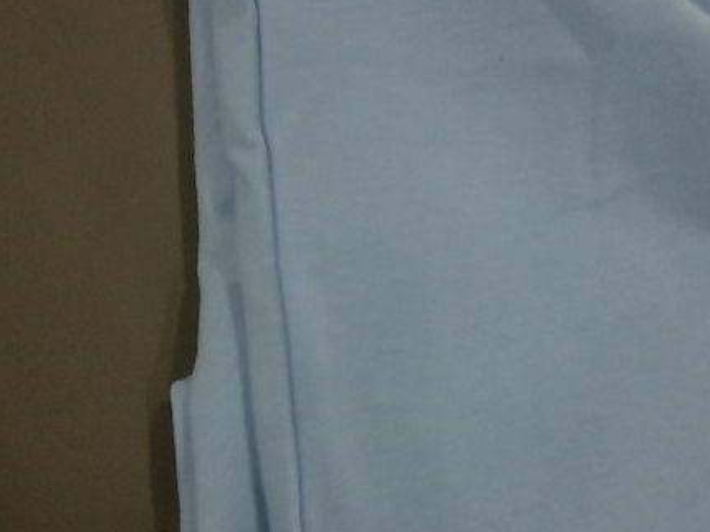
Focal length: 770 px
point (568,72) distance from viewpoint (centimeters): 19.7
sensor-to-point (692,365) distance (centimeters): 18.7
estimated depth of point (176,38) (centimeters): 18.3
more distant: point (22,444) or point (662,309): point (662,309)
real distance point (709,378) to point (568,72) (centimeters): 8.3
